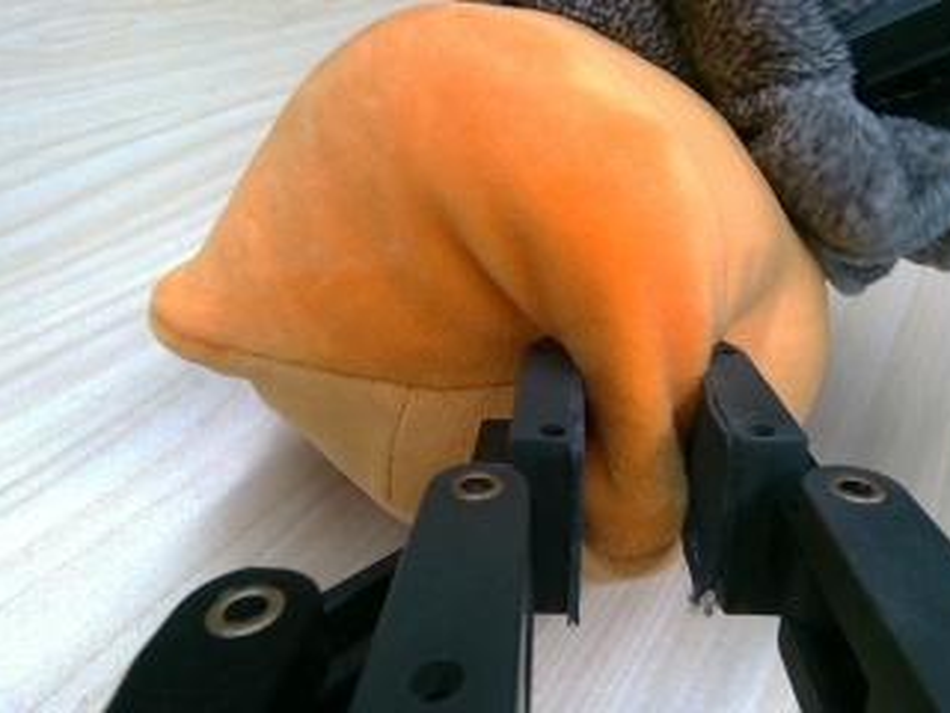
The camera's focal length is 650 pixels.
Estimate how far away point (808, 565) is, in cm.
6.9
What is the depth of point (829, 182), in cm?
12.2
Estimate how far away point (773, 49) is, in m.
0.121
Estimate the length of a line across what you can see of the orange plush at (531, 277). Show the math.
Physical size ≈ 8.7 cm
Edge pixels: (373, 494), (675, 82)
Apparent size = √((675 - 373)² + (494 - 82)²) = 511 px
